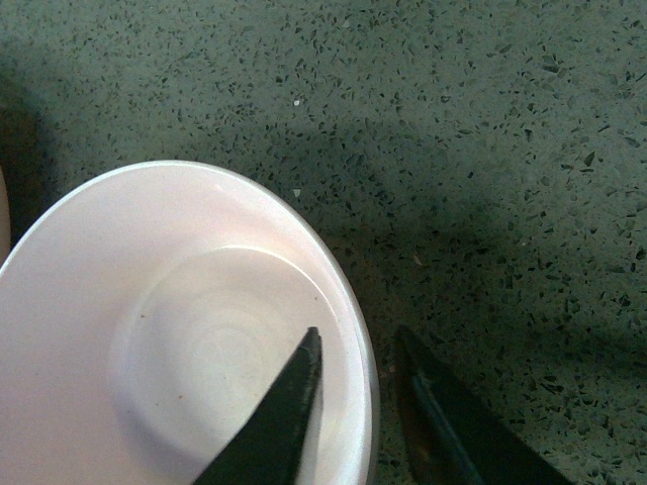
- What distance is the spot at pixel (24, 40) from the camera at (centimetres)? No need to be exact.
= 20
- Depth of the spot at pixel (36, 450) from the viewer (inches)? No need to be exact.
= 5
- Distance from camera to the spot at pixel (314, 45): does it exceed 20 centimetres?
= no
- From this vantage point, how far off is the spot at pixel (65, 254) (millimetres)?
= 121
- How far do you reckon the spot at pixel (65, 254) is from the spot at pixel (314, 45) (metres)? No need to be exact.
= 0.11
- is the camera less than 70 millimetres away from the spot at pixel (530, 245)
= no
